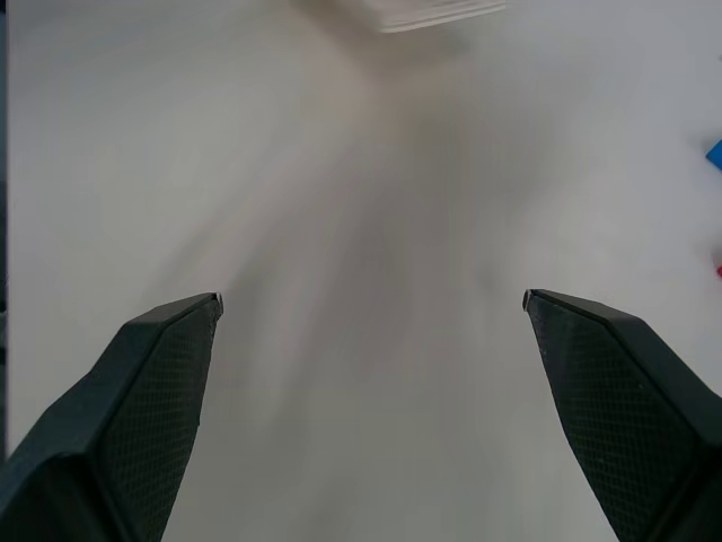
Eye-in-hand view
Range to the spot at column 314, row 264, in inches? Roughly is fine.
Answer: 6
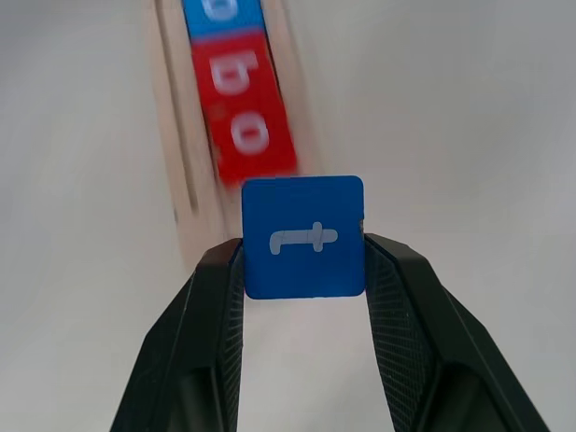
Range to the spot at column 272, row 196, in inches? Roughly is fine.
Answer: 4
